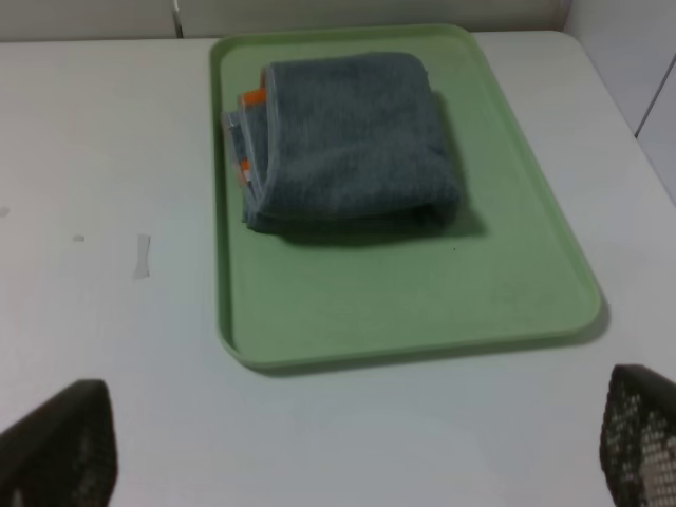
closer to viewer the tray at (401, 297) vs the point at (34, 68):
tray at (401, 297)
